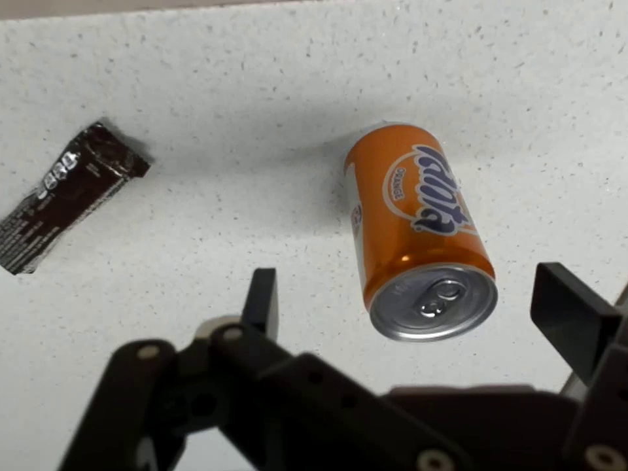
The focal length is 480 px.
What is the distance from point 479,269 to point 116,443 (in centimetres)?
15.2

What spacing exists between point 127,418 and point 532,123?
253 millimetres

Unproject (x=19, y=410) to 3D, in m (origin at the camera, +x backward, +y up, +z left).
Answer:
(-0.455, -0.165, 0.278)

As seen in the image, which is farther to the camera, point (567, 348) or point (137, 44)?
point (137, 44)

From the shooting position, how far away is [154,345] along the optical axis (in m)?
0.109

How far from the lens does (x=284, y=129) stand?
0.844 ft

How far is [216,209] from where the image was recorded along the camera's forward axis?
0.294 meters

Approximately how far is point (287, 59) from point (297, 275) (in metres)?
0.158

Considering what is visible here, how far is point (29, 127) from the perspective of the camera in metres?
0.249

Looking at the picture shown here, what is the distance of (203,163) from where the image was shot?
270 millimetres

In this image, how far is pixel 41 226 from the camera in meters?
0.261

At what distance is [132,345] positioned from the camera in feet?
0.358

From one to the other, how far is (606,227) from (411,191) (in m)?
0.189

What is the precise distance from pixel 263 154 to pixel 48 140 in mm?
114

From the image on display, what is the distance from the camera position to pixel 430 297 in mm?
205

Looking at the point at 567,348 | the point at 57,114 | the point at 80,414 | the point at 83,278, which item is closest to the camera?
the point at 567,348

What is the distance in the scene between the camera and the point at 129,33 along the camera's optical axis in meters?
0.218

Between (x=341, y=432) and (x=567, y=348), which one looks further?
(x=567, y=348)

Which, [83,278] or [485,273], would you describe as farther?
[83,278]

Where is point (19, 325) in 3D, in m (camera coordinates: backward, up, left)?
(-0.366, -0.068, 0.224)

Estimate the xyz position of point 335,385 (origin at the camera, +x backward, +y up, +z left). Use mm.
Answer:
(-88, -28, -4)

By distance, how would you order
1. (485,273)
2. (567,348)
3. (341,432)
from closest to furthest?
(341,432) → (567,348) → (485,273)

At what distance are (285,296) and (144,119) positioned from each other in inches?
6.47
